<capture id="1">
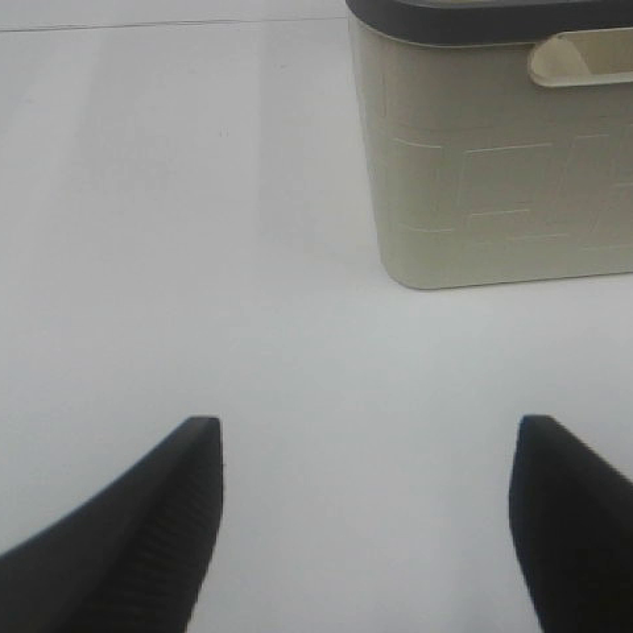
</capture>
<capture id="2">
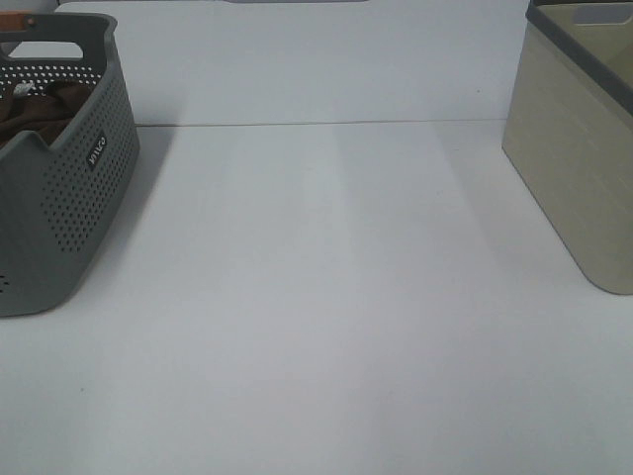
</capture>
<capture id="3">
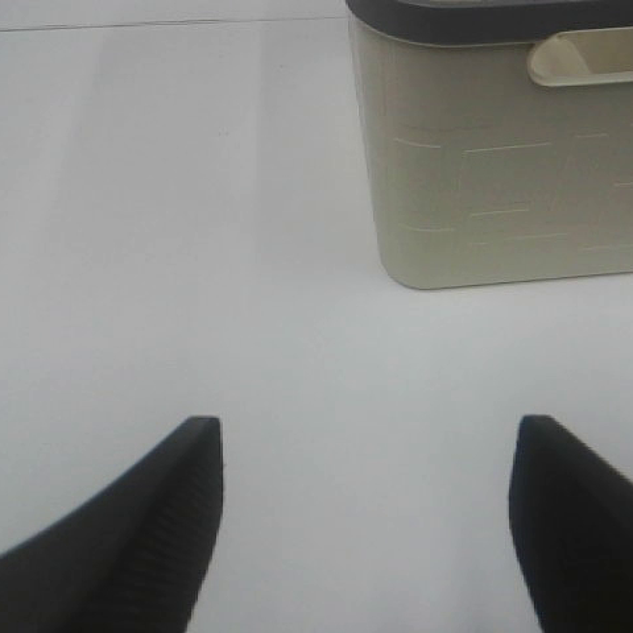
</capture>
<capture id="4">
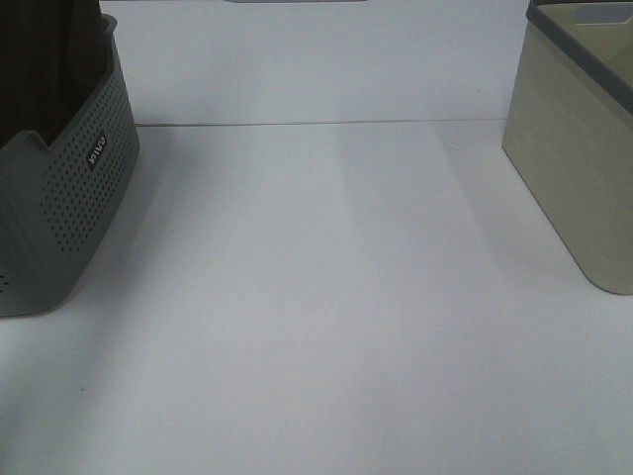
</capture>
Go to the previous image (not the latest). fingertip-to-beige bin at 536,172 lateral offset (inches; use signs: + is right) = 4
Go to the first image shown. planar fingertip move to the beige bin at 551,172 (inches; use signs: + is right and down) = 4, 0
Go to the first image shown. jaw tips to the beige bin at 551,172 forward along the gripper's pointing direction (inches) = 11
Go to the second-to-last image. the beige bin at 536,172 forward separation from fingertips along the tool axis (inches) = 11
